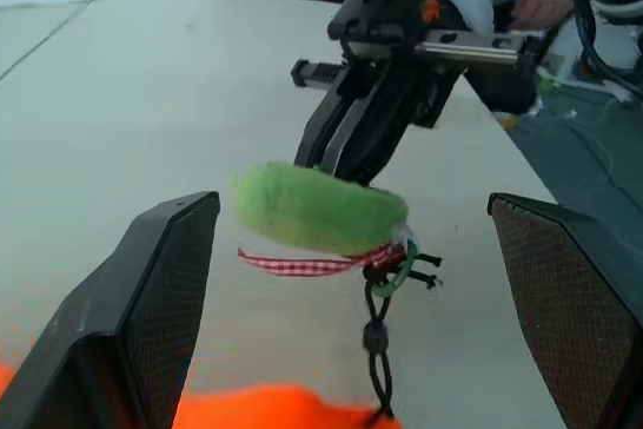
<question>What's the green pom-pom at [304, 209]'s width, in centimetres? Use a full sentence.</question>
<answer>In reality, the green pom-pom at [304, 209] is 2 cm wide.</answer>
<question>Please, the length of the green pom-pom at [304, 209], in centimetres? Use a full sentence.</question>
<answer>Measured along its longest side, the green pom-pom at [304, 209] is about 5 cm.</answer>
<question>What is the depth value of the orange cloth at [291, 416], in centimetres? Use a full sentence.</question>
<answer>The depth of the orange cloth at [291, 416] is 14 cm.</answer>
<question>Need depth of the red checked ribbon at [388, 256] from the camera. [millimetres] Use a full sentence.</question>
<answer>From where the picture was taken, the red checked ribbon at [388, 256] is about 154 mm away.</answer>
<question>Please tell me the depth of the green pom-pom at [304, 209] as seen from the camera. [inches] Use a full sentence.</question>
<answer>The distance from the camera to the green pom-pom at [304, 209] is 5 in.</answer>
